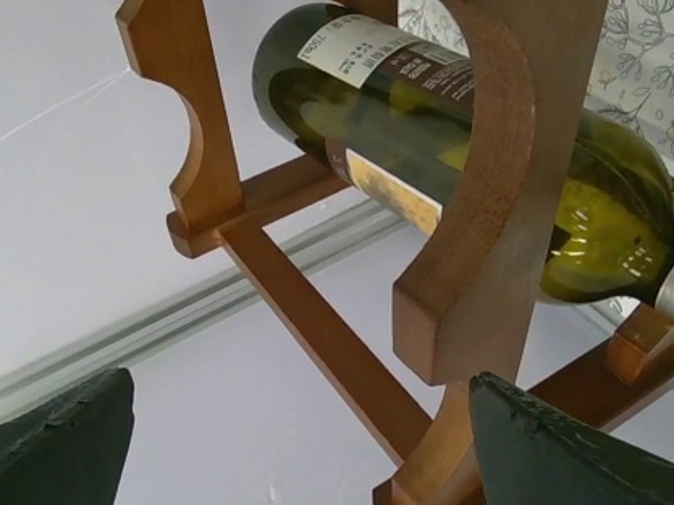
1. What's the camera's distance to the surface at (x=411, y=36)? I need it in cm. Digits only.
30.3
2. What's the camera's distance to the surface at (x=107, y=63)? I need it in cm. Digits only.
42.5
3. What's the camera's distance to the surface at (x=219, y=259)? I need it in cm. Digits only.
58.4
